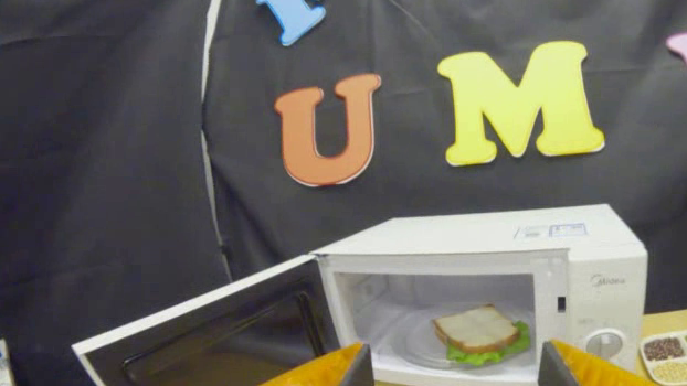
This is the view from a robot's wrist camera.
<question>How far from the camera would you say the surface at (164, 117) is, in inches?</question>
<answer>The camera is 38.4 in from the surface at (164, 117).</answer>
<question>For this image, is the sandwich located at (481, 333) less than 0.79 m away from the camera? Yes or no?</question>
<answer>yes</answer>
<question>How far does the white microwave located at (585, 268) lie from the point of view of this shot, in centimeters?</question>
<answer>27.7 cm, roughly.</answer>
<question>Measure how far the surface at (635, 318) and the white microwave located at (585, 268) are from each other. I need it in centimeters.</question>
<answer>It's about 9.0 cm.</answer>
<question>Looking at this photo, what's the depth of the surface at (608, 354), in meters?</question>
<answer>The depth is 0.260 m.</answer>
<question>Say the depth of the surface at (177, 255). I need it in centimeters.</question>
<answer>Its depth is about 97.3 cm.</answer>
